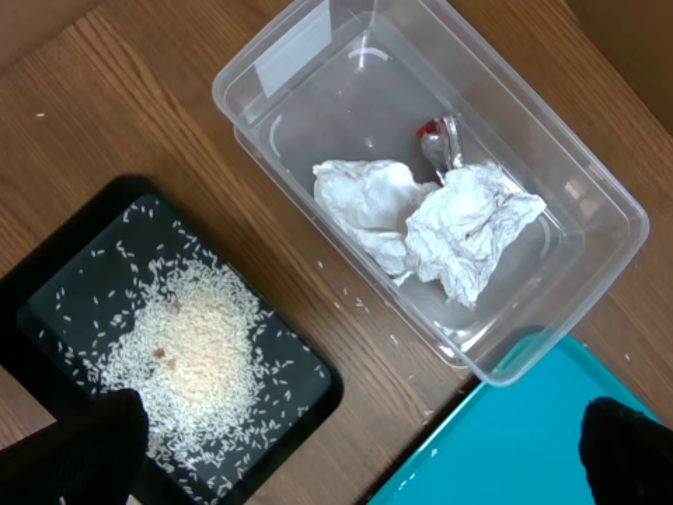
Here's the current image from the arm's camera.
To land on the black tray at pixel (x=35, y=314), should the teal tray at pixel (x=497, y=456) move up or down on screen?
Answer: Up
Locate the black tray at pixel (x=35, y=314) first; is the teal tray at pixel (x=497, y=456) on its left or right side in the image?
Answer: Right
